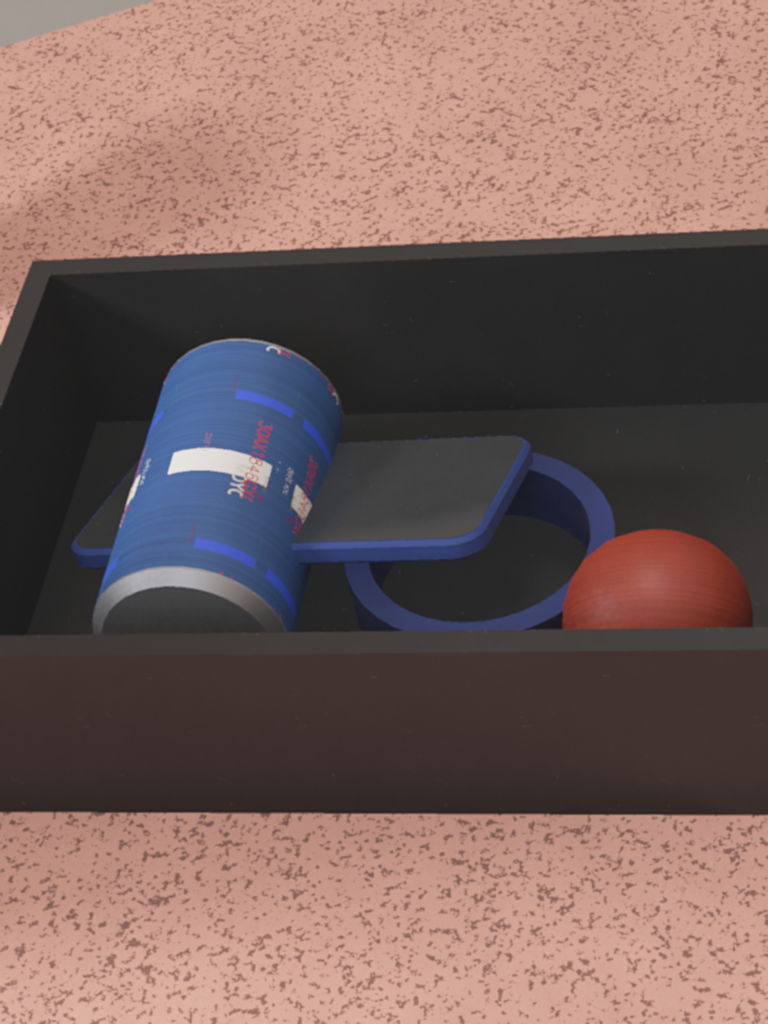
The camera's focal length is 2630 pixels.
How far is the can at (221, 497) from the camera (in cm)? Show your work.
Physical span ~ 6.0 cm
Edge pixels: (135, 477), (305, 517)
Span in the image = sqrt((305 - 135)**2 + (517 - 477)**2) = 175 px
Depth = focal length * physical span / span in the image = 2630 * 6.0 / 175 = 90.2 cm
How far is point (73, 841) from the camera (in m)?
0.857
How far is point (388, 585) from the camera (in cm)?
91.5
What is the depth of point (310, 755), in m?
0.829
